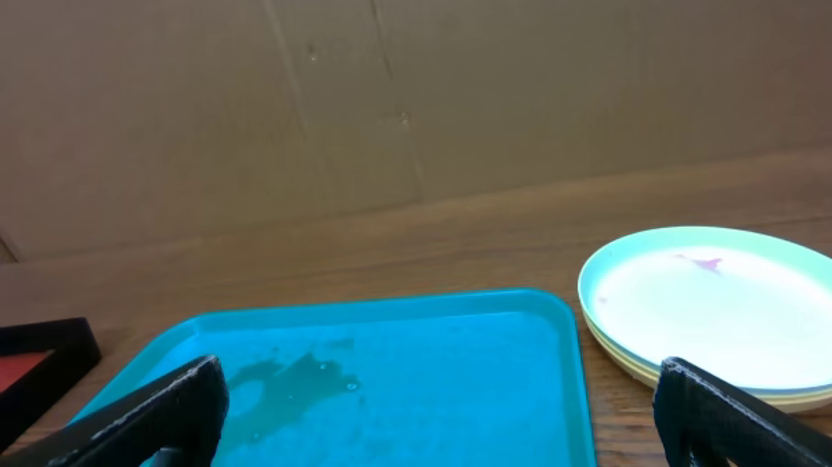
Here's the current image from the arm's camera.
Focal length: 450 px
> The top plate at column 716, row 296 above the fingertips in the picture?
yes
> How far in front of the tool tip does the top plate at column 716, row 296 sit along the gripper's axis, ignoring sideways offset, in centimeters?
roughly 21.6 centimeters
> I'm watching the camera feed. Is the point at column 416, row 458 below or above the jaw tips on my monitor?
below
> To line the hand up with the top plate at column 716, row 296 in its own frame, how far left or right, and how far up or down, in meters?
right by 0.213 meters, down by 0.127 meters
